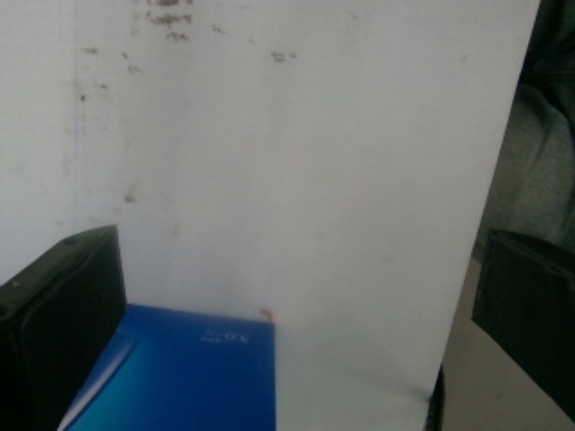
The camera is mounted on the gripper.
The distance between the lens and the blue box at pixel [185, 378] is 233 millimeters.
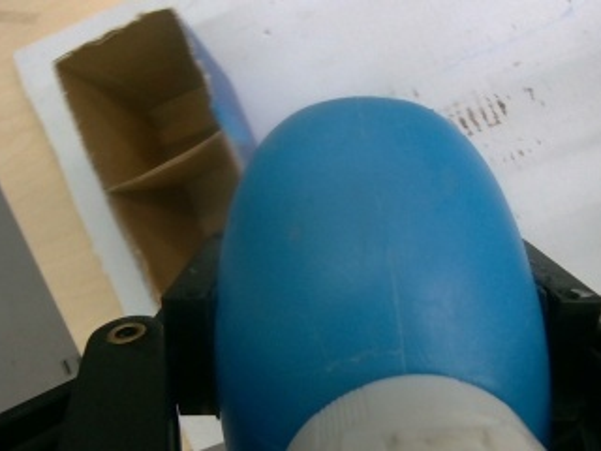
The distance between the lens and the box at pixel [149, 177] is 306 millimeters.
